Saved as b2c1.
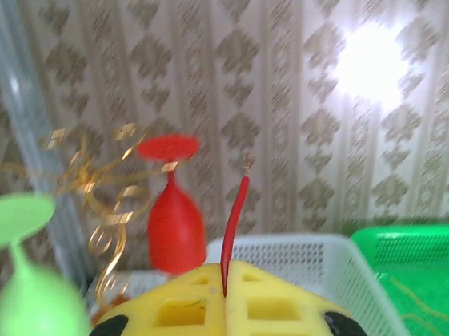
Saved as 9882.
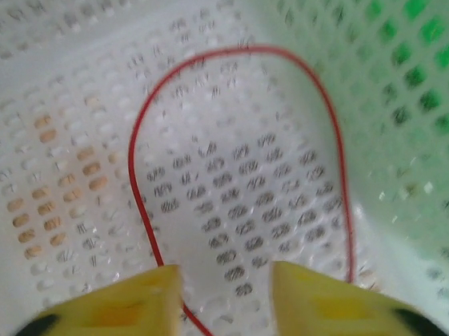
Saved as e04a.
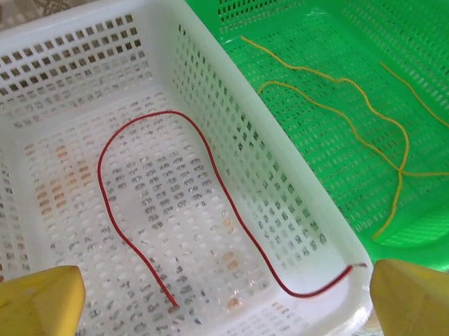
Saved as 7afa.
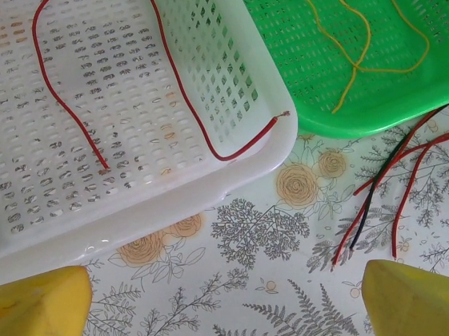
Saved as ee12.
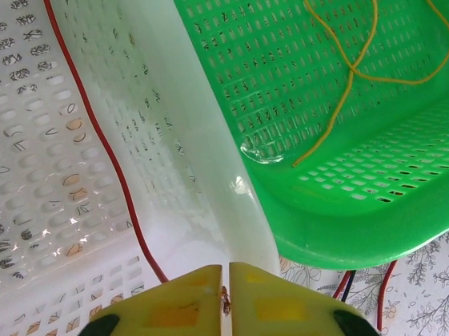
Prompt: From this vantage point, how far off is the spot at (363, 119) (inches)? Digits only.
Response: 8.9

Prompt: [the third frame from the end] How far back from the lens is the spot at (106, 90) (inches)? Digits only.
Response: 14.3

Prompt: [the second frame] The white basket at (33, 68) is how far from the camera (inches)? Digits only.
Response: 7.0

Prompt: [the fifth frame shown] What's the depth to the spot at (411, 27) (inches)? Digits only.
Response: 9.4

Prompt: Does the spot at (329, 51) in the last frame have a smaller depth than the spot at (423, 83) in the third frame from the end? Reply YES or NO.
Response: YES

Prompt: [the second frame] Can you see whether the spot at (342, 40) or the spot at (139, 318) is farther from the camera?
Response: spot at (342, 40)

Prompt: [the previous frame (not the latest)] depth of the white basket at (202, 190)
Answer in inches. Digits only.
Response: 6.6

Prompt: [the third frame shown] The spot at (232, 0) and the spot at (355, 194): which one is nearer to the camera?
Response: spot at (355, 194)

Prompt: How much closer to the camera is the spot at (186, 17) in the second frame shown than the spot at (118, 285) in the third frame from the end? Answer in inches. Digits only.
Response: 3.9

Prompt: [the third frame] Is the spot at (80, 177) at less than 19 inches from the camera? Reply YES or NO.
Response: YES

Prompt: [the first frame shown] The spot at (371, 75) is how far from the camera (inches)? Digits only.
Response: 20.3

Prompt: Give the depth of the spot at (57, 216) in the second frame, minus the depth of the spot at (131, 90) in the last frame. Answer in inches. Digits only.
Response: 1.7

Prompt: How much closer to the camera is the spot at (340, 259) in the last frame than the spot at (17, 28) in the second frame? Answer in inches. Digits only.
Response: 1.9

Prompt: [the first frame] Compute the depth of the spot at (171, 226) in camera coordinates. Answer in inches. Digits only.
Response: 15.2

